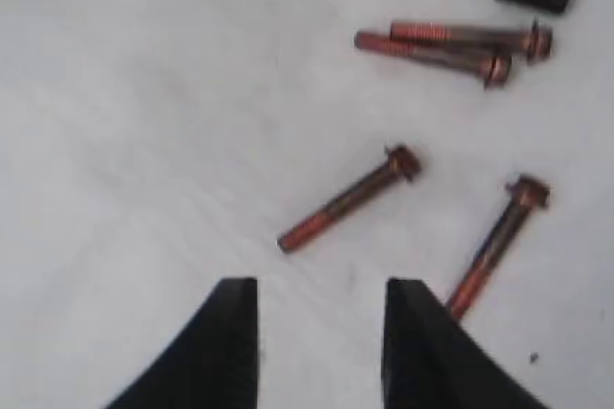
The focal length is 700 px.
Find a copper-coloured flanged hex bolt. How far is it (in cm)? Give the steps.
Pixel: (402, 166)
Endpoints: (281, 236), (414, 156)
Size in pixels = √((414 − 281)² + (236 − 156)²) = 155 px
Real size ≈ 7.2 cm
Distance from the camera = focal length × real size / size in pixels = 700 × 7.2 / 155 = 32.5 cm
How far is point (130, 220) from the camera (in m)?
0.346
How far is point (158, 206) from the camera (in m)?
0.346
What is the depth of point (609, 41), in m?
0.350
